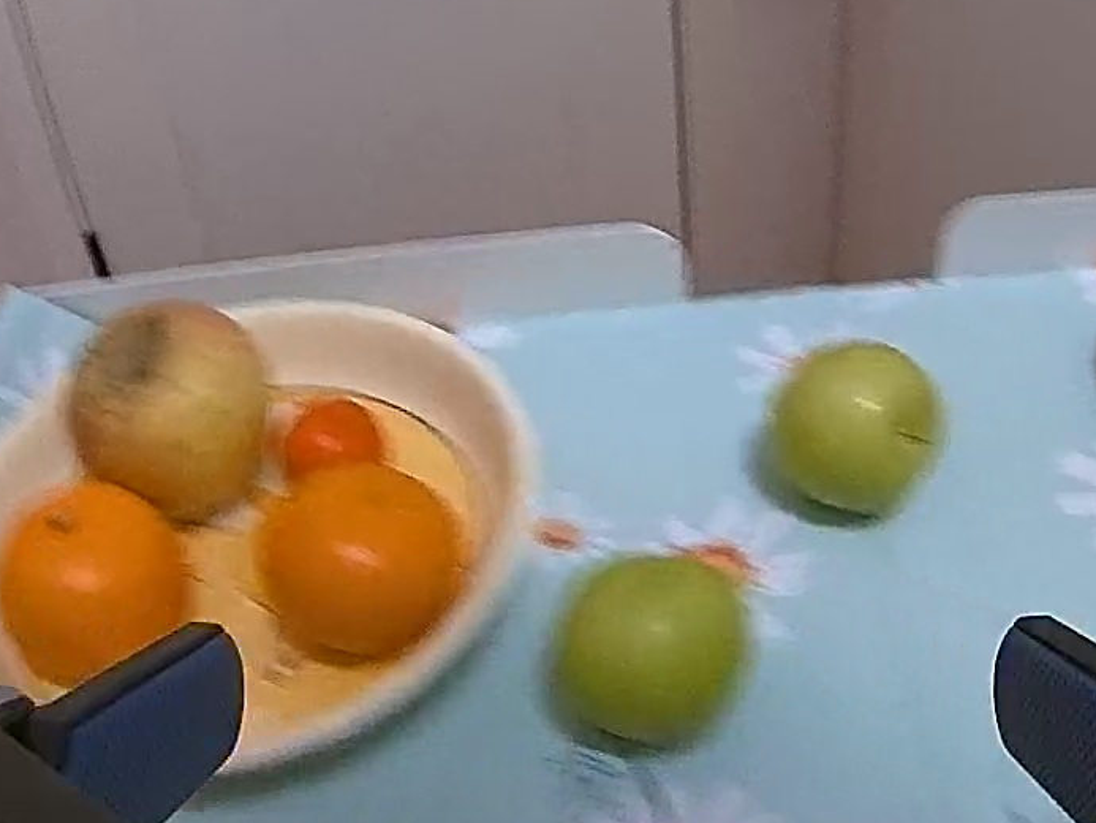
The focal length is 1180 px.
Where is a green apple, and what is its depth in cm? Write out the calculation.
Location: (652, 649)
Endpoints: (549, 652), (750, 652)
Size in pixels = 750 - 549 = 201 px
Physical size ≈ 5.2 cm
Depth = focal length × physical size / size in pixels = 1180 × 5.2 / 201 = 30.5 cm
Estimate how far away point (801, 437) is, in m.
0.36
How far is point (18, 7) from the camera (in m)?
1.19
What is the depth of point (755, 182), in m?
1.44
